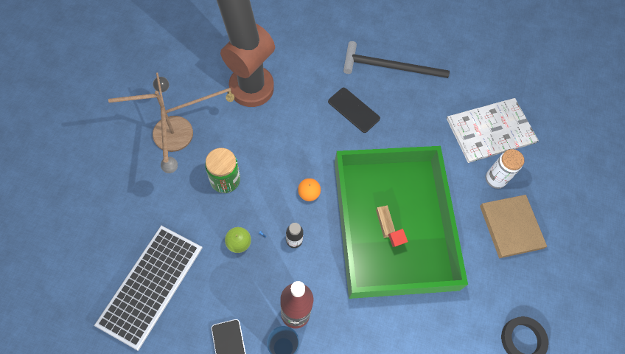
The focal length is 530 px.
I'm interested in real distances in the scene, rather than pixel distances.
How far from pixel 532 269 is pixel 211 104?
104.5 centimetres

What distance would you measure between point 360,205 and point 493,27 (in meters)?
0.810

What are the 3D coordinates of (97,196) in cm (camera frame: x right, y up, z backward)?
(-60.2, -5.5, -149.8)

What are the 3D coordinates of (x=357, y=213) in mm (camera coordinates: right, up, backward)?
(126, -103, -1509)

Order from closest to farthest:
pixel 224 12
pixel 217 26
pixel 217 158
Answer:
pixel 224 12 → pixel 217 158 → pixel 217 26

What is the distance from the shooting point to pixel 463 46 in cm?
177.1

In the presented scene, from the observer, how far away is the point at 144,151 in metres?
1.561

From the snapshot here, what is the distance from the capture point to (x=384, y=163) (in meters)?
1.577

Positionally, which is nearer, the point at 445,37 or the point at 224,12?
the point at 224,12

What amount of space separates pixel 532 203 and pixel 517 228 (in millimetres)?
110

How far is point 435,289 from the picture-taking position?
54.74 inches

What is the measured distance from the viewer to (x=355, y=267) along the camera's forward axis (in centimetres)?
144.5

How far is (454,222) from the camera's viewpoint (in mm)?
1435

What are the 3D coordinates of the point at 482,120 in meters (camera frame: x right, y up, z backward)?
(0.522, 0.173, -1.642)

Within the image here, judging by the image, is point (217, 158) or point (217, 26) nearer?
point (217, 158)

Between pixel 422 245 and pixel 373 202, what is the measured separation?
0.183 metres

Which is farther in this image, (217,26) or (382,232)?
(217,26)

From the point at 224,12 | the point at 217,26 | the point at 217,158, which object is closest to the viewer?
the point at 224,12

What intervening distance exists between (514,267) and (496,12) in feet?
2.935

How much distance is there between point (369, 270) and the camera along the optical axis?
1.444m

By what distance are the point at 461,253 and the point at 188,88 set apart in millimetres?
942

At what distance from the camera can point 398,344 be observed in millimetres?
1371

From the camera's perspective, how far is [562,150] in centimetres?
162.7
